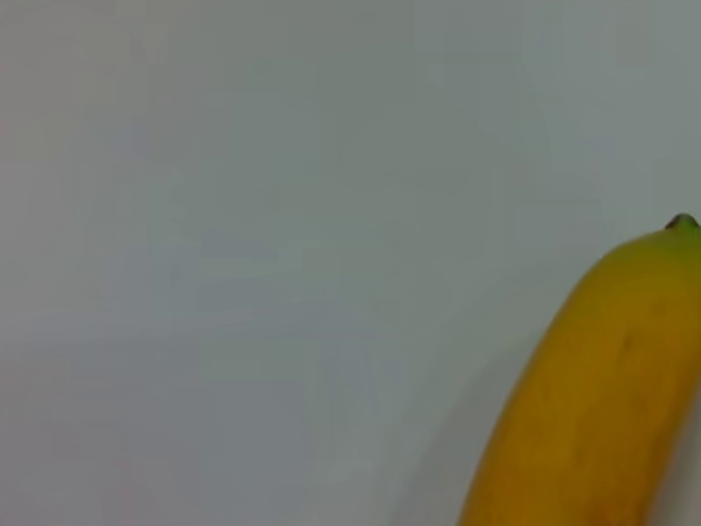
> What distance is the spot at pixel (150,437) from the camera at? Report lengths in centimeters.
Around 30.8 cm
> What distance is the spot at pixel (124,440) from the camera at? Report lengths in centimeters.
Around 30.7 cm
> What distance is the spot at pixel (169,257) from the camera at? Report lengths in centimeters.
Around 35.1 cm
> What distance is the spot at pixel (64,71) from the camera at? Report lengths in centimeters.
Around 42.0 cm
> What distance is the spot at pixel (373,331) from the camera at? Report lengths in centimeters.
Around 32.8 cm
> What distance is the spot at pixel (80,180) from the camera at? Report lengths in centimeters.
Around 37.6 cm
